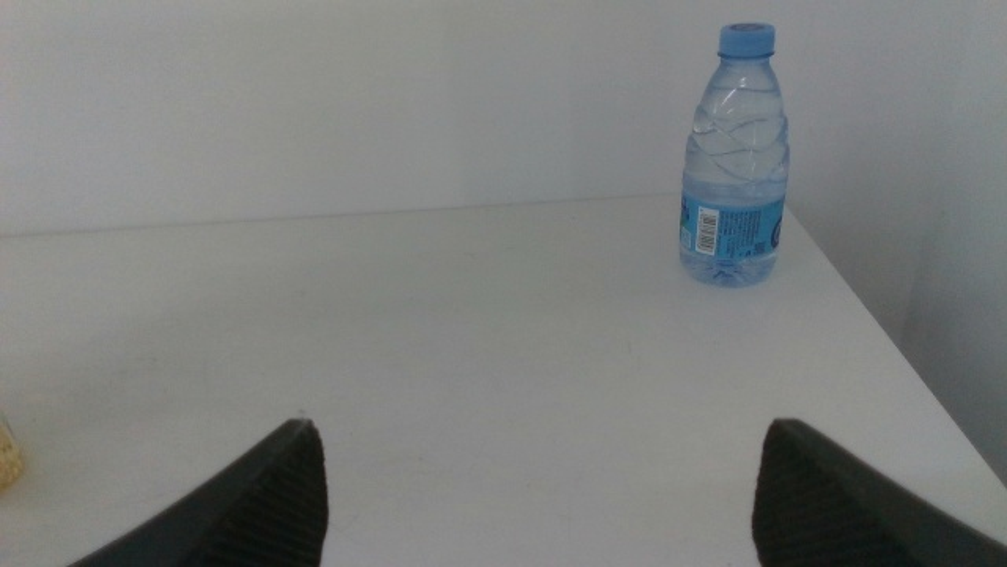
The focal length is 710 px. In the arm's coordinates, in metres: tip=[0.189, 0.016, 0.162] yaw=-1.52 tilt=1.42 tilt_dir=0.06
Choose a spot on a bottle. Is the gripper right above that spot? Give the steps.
Bottle: pixel (735, 150)
Spot straight below the gripper: below the picture
Error right in the picture ≈ 0.131 m
Error up in the picture ≈ 0.333 m
Picture right, in the arm's axes = (cos(yaw), sin(yaw)) = (cos(-1.52), sin(-1.52)) = (0.051, -0.999)
Picture up, in the arm's axes = (-sin(yaw), cos(yaw)) = (0.999, 0.051)
Move = error right × picture right + error up × picture up = 0.131 × (0.051, -0.999) + 0.333 × (0.999, 0.051) = (0.339, -0.114) m
Target = tip + move = (0.189, 0.016) + (0.339, -0.114) = (0.528, -0.098) m
Length of the move = √(0.339² + (-0.114)²) = 0.358 m
Lined up (within 0.02 m)? 0.358 ≥ 0.02, so no
